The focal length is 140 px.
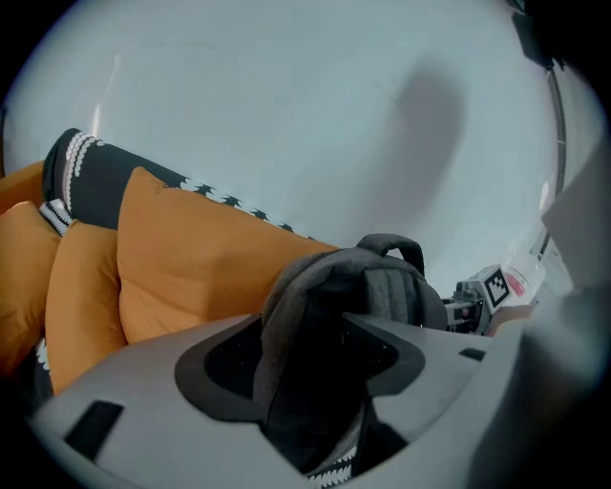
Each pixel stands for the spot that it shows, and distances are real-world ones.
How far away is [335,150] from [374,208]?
0.169m

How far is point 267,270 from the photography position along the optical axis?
211 mm

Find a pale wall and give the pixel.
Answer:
(287, 106)

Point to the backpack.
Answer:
(353, 291)

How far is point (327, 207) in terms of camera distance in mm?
327

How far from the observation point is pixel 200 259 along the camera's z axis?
0.173 metres

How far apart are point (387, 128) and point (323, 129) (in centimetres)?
14.1

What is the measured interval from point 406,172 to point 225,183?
42.1 centimetres

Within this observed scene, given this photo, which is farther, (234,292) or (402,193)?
(402,193)

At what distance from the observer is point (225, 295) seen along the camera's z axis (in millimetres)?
183

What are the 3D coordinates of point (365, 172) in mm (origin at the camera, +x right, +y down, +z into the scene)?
(132, -159, 287)

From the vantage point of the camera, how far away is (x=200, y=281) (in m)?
0.172

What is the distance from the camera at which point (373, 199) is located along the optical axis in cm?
32.1

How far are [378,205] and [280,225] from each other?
246 mm

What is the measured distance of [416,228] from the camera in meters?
0.373

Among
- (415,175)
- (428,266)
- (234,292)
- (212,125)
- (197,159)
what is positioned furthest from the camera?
(428,266)

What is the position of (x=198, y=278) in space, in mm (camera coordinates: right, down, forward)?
(-150, 48, 171)

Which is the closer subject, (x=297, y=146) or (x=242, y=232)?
(x=242, y=232)

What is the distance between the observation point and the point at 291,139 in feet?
0.811
